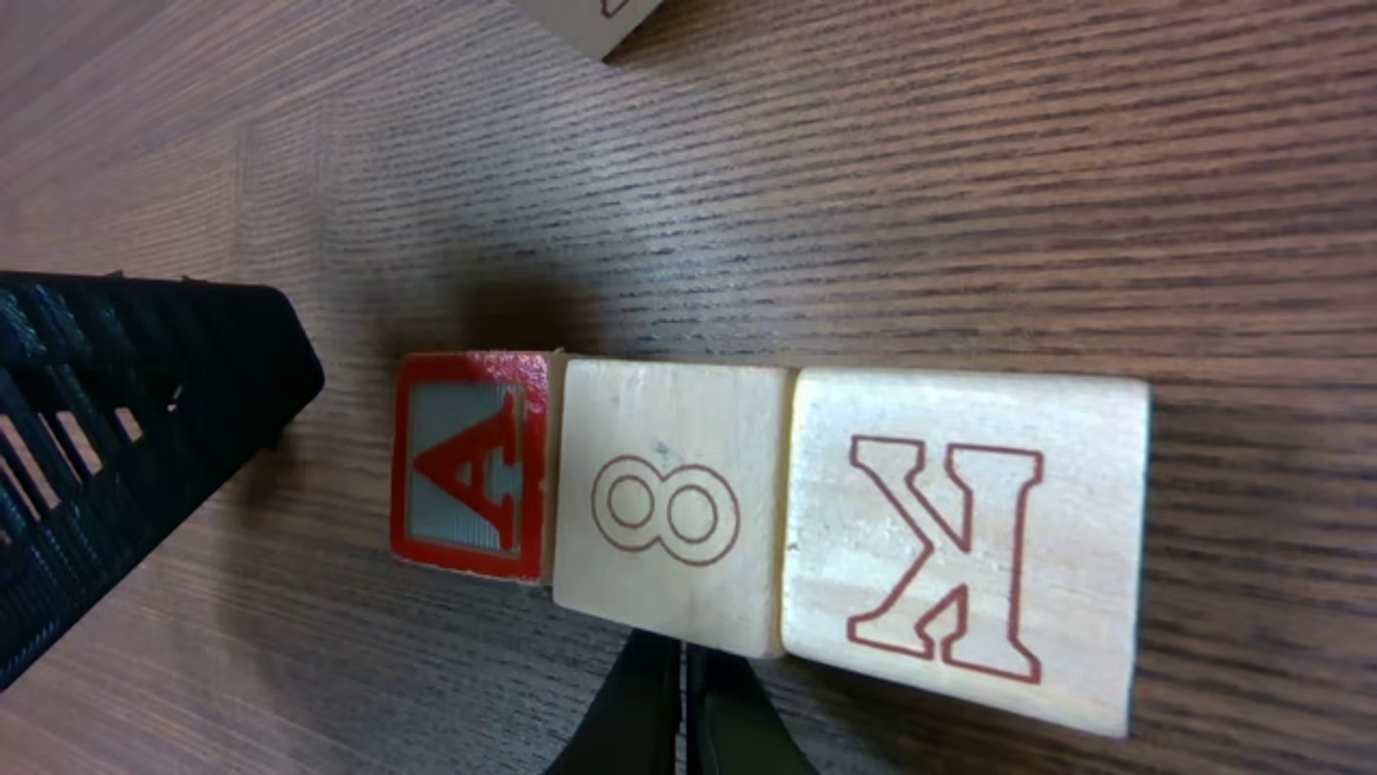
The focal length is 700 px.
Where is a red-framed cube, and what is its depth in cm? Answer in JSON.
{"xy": [476, 407], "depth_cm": 9.1}
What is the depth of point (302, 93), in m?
0.167
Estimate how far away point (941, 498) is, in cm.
6.2
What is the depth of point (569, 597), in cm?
8.3
